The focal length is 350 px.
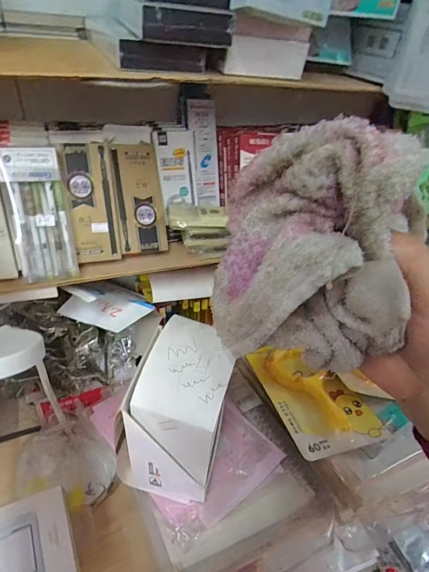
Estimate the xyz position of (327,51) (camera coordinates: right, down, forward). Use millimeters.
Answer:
(155, -323, 552)

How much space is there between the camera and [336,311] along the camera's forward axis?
7.80 inches

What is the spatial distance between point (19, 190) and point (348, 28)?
477 millimetres

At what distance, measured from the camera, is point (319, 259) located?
0.552 feet

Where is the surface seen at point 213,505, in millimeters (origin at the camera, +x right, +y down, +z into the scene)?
(-1, 245, 368)

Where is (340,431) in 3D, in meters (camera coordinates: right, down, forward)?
(0.141, 0.166, 0.394)

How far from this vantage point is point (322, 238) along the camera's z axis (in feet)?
0.560

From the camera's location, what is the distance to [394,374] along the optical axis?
22.0 cm

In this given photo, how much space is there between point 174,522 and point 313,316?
285 millimetres

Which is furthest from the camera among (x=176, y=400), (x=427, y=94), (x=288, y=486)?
(x=427, y=94)

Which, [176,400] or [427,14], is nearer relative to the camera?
[176,400]

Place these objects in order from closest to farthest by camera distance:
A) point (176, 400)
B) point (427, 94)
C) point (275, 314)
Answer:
point (275, 314) < point (176, 400) < point (427, 94)

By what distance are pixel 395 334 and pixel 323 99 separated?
0.842 meters

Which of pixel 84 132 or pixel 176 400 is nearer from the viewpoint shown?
pixel 176 400

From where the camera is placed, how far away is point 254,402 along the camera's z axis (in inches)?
19.42

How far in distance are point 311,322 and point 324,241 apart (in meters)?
0.055

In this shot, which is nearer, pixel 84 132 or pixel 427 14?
pixel 427 14

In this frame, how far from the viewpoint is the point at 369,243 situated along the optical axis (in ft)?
0.573

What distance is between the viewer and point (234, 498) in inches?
14.85

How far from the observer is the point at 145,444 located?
0.320 metres

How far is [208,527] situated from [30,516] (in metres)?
0.195

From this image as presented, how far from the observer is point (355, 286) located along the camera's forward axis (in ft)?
0.597

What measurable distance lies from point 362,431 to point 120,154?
18.81 inches
